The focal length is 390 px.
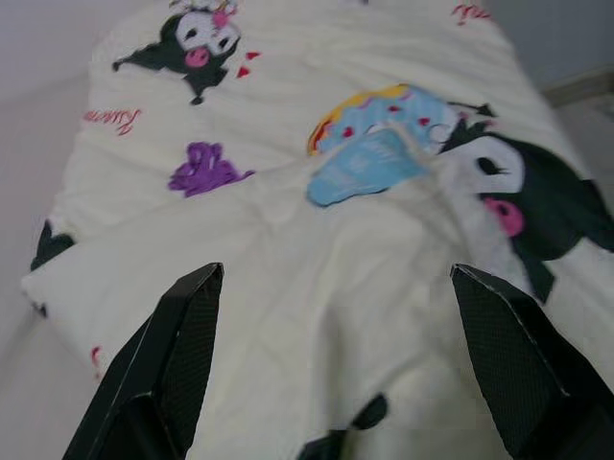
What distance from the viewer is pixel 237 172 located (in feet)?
1.399

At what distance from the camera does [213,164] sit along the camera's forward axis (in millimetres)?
446

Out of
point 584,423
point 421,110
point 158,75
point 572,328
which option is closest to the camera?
point 584,423

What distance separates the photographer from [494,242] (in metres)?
0.283

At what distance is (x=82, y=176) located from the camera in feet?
1.674

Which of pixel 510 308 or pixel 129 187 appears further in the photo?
pixel 129 187

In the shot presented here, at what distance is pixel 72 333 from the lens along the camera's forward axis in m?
0.361

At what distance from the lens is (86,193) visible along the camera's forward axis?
1.599 feet

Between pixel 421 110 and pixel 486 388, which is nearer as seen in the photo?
pixel 486 388

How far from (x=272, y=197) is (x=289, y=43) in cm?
32.0

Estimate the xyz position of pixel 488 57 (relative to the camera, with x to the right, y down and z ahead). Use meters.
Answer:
(0.207, -0.192, 0.441)

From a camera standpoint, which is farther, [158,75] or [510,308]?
[158,75]

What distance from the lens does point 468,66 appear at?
434 millimetres

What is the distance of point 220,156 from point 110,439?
0.410 metres

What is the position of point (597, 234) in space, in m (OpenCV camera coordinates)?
(0.219, 0.007, 0.292)

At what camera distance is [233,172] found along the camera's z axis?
0.428m

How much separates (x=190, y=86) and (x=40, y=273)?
31.1cm

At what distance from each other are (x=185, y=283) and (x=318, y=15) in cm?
56.6

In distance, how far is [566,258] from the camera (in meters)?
0.284

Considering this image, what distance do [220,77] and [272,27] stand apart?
0.114m

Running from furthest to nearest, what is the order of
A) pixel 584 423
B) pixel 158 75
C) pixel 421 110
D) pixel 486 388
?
1. pixel 158 75
2. pixel 421 110
3. pixel 486 388
4. pixel 584 423

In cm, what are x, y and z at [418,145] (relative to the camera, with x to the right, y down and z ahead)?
(10.8, -7.7, 37.3)

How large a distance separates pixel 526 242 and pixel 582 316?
0.062 meters
